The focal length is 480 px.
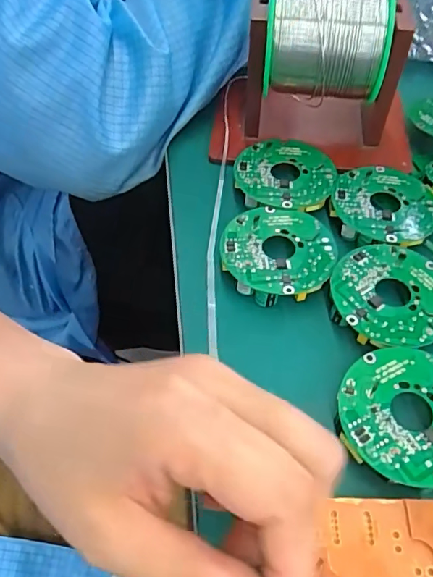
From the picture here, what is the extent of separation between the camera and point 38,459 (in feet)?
0.475

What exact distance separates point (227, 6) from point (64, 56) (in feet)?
0.423

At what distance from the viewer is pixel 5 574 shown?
30.8 centimetres

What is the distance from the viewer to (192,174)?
0.337 m

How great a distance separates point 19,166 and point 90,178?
63 mm

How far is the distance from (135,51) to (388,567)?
30.6 cm

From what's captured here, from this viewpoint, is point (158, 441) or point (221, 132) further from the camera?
point (221, 132)

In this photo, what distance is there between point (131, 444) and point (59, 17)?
25.9 cm

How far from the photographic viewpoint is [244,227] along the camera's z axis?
0.282m

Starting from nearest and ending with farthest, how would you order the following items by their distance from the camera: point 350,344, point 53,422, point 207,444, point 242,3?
point 207,444 < point 53,422 < point 350,344 < point 242,3

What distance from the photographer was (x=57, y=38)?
0.926ft

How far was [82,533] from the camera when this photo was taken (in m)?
0.136

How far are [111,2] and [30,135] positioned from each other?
0.106m

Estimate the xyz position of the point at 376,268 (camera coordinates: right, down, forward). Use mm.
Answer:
(89, -11, 262)

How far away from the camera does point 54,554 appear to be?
32.3 centimetres

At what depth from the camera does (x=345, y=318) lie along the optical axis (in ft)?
0.806

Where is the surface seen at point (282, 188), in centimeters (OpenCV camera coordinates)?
(4.2, -6.2, 30.1)

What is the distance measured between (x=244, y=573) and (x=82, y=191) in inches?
10.95

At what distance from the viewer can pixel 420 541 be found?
179 millimetres

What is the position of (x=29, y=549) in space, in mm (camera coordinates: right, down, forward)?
(-125, 175, 319)

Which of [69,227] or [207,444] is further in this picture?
[69,227]

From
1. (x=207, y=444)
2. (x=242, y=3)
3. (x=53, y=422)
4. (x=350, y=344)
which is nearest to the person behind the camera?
(x=207, y=444)

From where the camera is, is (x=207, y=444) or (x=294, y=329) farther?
(x=294, y=329)
